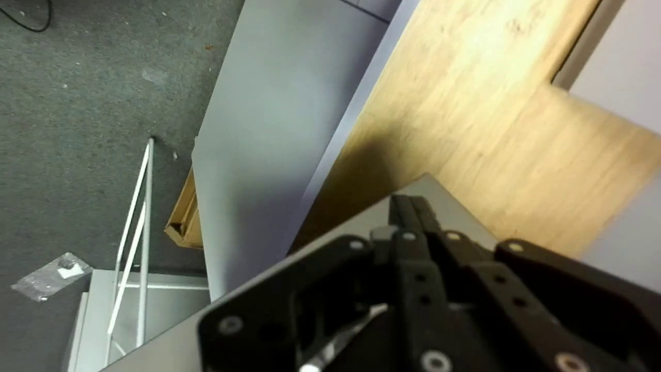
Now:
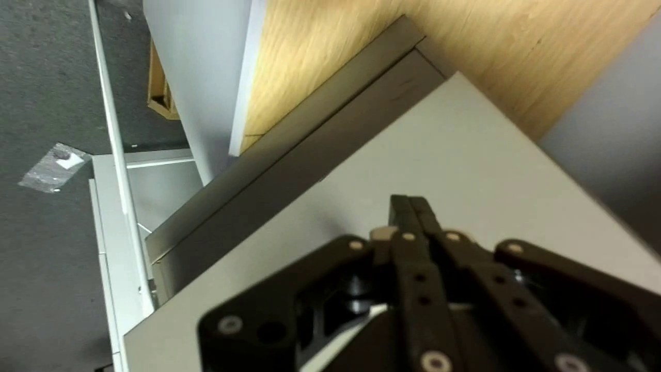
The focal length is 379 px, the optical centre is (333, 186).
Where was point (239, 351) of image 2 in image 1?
on the gripper
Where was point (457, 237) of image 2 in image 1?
on the gripper
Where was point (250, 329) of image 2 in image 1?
on the gripper
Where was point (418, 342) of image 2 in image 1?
on the gripper
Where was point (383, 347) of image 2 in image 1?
on the gripper
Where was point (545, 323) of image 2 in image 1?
on the gripper
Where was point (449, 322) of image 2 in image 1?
on the gripper
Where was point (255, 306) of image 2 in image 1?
on the gripper
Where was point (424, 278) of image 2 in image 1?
on the gripper
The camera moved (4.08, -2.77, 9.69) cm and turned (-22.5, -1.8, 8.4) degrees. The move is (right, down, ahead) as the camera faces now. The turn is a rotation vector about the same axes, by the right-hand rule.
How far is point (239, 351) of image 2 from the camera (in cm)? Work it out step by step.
Same point in image 1: it moves with the camera, so can't triangulate
Depth by eye ≈ 8.3 cm
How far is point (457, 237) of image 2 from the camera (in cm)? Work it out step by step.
Same point in image 1: it moves with the camera, so can't triangulate
Depth by eye ≈ 13.0 cm
